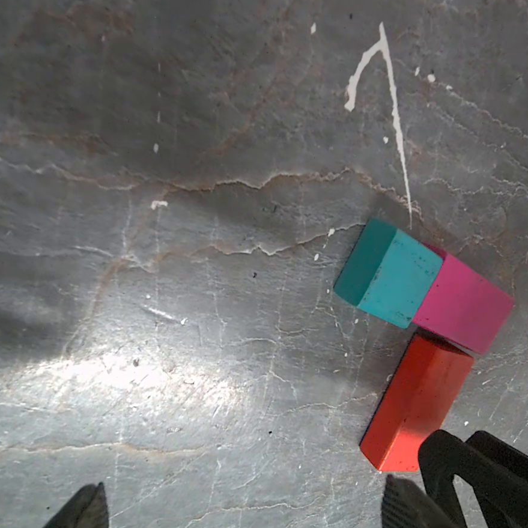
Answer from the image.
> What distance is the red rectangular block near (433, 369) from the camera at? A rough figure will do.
7 in
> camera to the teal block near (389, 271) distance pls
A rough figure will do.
6 in
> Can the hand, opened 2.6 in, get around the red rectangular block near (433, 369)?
Yes
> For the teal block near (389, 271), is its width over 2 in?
No
